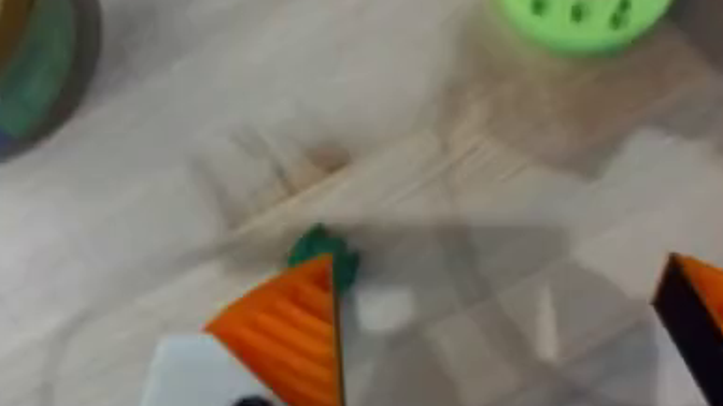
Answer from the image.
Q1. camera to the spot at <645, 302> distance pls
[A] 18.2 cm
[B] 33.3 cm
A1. B

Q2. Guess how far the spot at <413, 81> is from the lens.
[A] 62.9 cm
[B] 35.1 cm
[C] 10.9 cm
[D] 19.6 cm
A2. B

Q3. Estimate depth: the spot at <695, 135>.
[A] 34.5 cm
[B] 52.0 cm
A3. A

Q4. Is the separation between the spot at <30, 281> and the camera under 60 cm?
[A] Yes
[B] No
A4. A

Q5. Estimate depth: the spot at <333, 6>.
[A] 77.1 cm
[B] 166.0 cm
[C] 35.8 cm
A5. C

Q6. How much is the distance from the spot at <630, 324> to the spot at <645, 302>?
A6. 1.3 cm.

